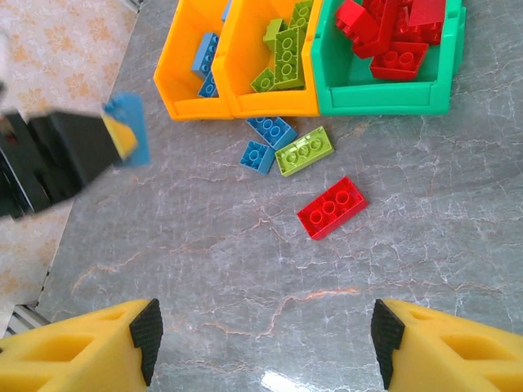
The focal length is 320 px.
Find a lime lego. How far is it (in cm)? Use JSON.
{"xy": [304, 150], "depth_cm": 36.3}
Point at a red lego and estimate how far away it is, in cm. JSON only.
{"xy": [331, 207], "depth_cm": 32.0}
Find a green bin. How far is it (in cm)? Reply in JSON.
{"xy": [384, 98], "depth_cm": 29.5}
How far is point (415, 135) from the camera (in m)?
0.31
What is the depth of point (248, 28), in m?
0.40
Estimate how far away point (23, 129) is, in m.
0.21
